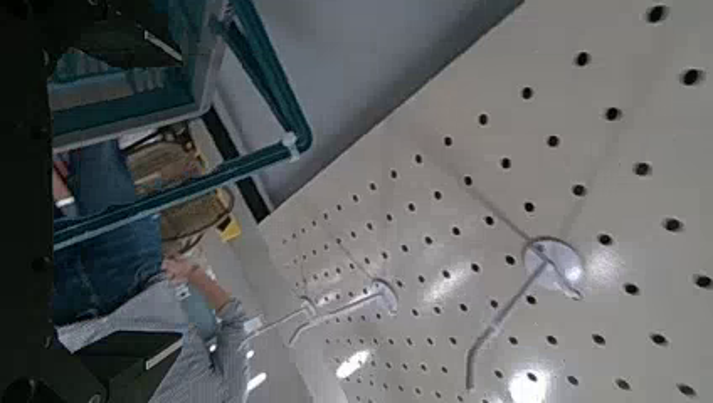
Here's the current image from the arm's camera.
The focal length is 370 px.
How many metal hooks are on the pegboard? three
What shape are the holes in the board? round
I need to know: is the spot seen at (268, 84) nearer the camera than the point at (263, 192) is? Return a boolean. true
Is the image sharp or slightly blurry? slightly blurry
